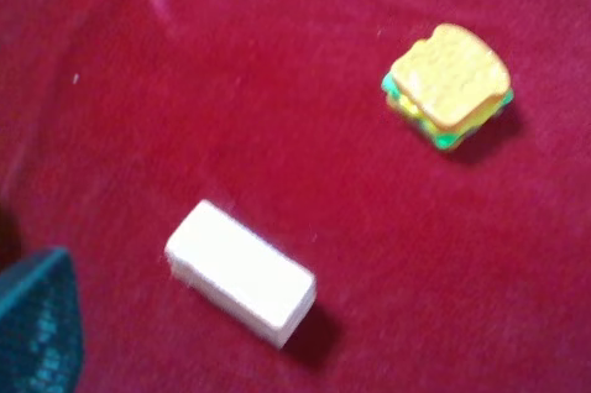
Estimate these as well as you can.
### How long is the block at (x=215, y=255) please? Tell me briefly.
Roughly 2.7 inches at its longest.

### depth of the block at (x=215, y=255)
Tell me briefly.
Looks like 13.1 inches.

